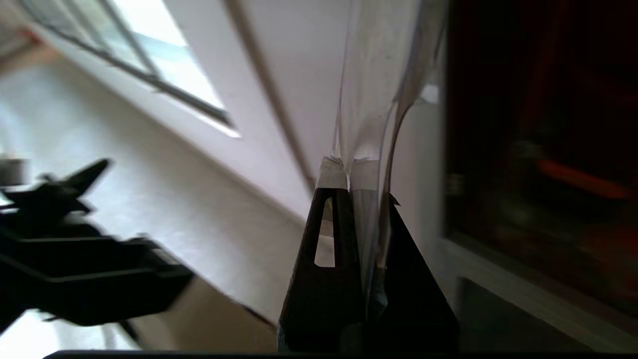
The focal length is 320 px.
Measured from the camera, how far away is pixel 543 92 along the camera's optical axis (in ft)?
1.009

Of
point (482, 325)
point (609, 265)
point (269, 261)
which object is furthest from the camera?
point (269, 261)

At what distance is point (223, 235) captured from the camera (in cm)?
189.6

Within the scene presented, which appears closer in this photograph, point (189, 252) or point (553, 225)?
point (553, 225)

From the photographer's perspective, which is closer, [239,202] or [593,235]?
[593,235]

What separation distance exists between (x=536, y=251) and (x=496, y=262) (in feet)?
0.166

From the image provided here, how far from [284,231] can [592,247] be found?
1498 millimetres

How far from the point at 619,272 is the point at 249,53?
87.2cm

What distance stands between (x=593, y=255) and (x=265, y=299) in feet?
4.593

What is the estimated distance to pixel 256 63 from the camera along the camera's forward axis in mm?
915

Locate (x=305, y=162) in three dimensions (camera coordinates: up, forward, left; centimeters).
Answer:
(6.6, 120.7, 6.0)

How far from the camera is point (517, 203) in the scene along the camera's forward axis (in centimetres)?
41.3

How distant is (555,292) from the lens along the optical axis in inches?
14.65

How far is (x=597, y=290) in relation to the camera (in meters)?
0.359

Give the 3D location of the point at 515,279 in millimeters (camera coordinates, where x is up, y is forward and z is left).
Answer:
(-122, 400, -238)

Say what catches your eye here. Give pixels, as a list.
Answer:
- sleeve [379, 80]

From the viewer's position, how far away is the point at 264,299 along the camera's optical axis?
1550 millimetres

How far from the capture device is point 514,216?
1.390 feet
